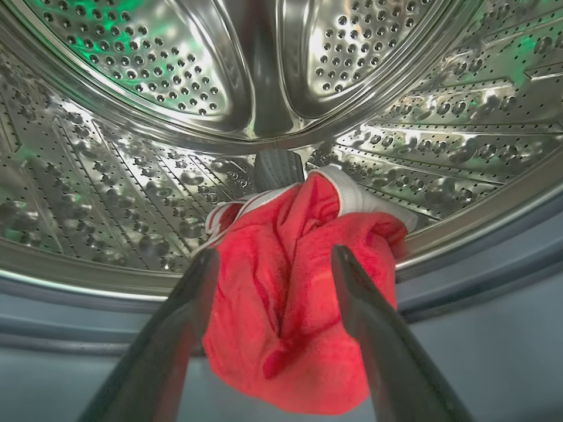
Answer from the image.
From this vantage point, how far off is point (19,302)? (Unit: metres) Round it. 0.14
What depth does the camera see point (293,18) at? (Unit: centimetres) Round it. 32
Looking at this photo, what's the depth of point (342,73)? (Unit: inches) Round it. 14
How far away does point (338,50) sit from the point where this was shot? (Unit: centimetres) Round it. 34
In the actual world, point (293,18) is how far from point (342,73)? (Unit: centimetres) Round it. 8
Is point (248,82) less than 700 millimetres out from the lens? Yes
